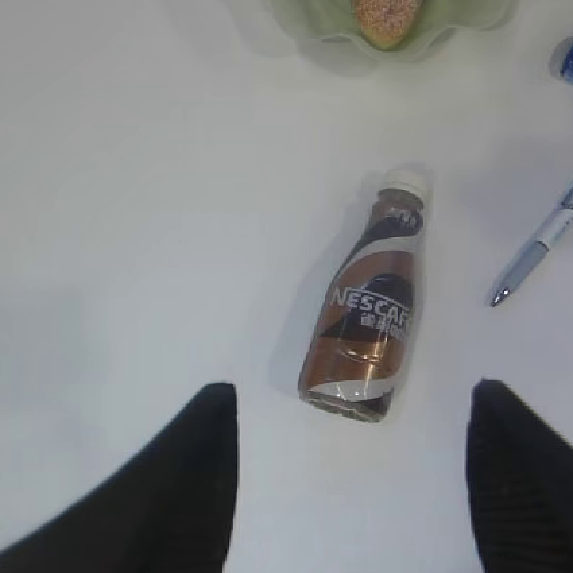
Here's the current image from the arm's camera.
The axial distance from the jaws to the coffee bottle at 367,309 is 10 inches.
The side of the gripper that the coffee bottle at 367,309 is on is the right.
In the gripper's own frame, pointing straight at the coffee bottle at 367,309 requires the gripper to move down.
